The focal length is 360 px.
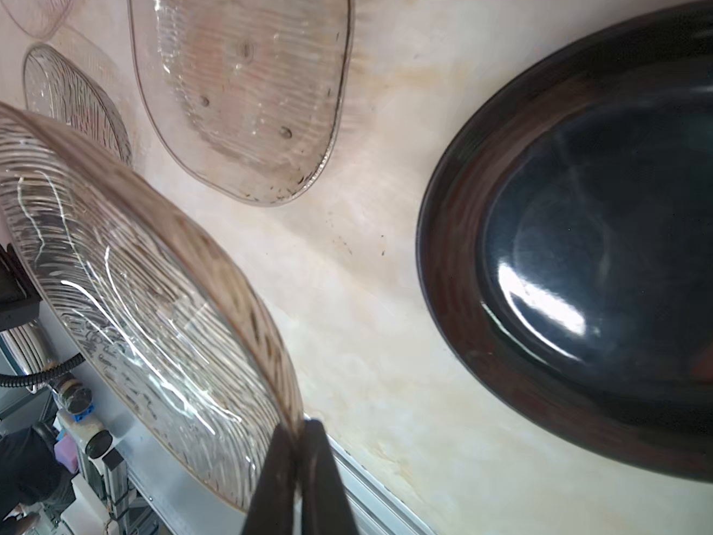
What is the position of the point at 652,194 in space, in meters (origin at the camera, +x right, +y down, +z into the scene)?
(0.095, -0.023, 0.136)

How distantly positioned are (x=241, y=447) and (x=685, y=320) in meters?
0.16

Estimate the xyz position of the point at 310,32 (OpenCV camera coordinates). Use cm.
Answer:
(-2.2, -10.4, 16.2)

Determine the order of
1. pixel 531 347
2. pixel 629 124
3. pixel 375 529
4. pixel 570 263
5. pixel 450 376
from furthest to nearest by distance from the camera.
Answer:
pixel 375 529 → pixel 450 376 → pixel 531 347 → pixel 570 263 → pixel 629 124

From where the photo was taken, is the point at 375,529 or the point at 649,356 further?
the point at 375,529

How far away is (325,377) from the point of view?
26.6 centimetres

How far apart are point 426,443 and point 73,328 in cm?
20.9

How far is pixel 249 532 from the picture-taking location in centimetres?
6.2

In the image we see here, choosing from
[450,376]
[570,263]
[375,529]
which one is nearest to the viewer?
[570,263]

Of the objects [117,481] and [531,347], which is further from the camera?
[117,481]

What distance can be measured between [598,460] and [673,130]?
0.14 meters

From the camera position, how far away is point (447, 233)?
16.0 cm

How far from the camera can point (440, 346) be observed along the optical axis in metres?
0.21

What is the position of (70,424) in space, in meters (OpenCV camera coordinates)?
(-0.504, 0.259, 0.589)

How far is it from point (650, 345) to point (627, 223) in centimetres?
4.6

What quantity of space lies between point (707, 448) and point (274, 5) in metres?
0.24

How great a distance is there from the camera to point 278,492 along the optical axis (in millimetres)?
71

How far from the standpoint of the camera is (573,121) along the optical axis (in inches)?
5.15

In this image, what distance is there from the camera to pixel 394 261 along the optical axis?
0.20 metres

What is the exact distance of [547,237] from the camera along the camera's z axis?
0.511ft

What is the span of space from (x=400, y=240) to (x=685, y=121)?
10.5 cm

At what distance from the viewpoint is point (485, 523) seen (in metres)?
0.25

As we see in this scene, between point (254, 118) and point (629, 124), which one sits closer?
point (629, 124)
